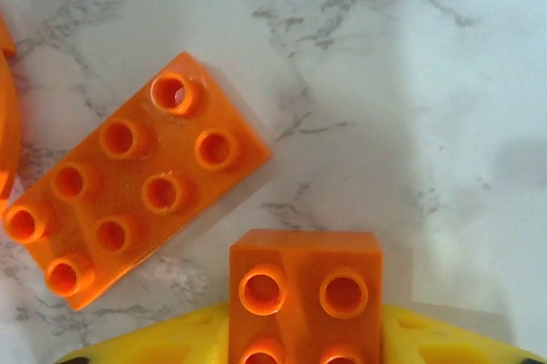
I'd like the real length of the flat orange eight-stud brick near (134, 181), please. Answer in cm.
It's 6.3 centimeters long.

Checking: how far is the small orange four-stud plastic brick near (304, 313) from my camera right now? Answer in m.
The depth is 0.078 meters.

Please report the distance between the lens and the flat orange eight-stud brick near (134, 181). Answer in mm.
86 millimeters or so.

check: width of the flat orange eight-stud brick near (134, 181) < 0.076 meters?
yes

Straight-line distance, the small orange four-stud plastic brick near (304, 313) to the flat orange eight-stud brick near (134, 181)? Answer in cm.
4.9 centimeters

